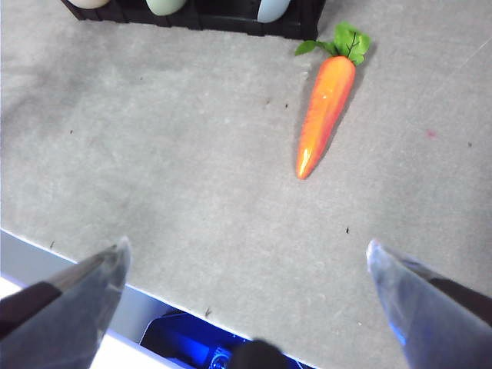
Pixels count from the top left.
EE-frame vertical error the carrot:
2.9 inches up
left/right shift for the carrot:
4.3 inches right
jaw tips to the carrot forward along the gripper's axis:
12.0 inches
